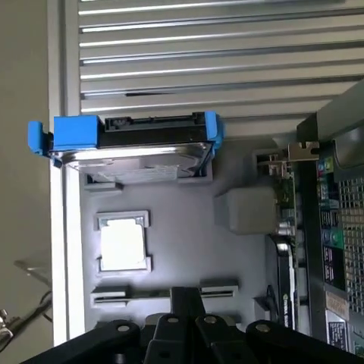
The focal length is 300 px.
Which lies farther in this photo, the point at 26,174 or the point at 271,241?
the point at 26,174

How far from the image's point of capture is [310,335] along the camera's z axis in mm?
311

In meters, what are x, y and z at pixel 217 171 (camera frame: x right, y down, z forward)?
(0.038, -0.012, 0.324)

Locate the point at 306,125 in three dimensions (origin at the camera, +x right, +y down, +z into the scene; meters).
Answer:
(0.127, -0.058, 0.312)

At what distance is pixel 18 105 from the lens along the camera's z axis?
3.965 ft

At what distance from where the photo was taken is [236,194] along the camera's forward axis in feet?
0.598

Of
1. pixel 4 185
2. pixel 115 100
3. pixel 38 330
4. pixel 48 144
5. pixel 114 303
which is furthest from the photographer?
pixel 4 185

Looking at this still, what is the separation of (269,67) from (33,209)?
3.604ft

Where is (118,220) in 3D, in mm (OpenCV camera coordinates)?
(-65, 40, 304)

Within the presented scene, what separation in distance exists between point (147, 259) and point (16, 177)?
1088mm

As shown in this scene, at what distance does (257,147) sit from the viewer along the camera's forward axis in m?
0.332

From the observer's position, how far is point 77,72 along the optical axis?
340mm

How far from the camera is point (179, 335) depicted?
9.5 cm

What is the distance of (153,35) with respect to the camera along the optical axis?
348 millimetres

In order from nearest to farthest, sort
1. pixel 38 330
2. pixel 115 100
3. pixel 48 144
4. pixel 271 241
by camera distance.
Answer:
pixel 48 144, pixel 271 241, pixel 115 100, pixel 38 330

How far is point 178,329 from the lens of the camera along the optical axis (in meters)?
0.099

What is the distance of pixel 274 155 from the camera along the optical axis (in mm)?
267

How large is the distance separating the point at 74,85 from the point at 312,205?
0.294m

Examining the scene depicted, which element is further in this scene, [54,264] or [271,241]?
[54,264]

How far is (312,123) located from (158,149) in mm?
190

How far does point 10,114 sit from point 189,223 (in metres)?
1.195

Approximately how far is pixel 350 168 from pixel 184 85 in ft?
0.625

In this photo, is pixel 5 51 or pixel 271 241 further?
pixel 5 51
